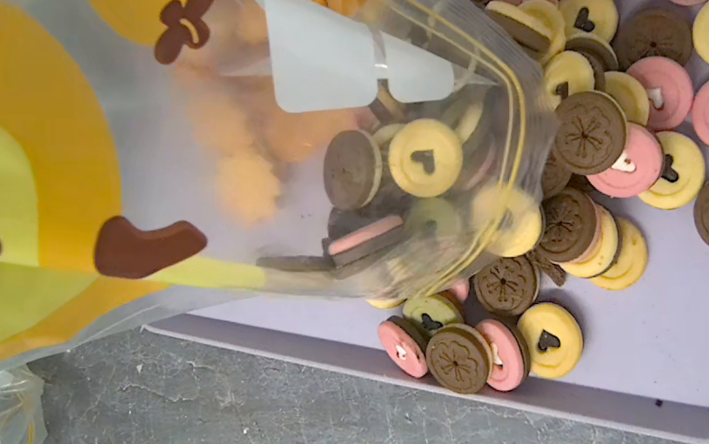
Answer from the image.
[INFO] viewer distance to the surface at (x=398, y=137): 18.7 centimetres
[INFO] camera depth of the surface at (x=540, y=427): 27.0 centimetres
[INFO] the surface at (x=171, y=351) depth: 41.3 centimetres
